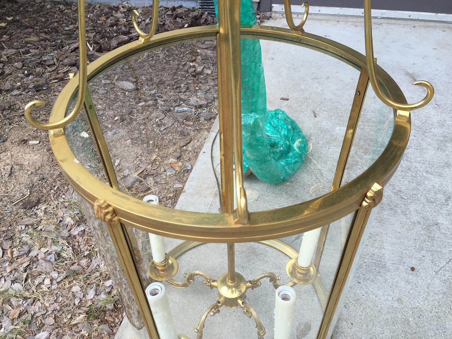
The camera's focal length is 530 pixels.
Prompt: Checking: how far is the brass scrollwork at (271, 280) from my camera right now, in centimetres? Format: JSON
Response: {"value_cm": 91.3}

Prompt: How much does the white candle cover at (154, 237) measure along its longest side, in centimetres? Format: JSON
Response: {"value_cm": 10.6}

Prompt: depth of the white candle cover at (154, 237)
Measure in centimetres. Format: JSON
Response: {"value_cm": 81.1}

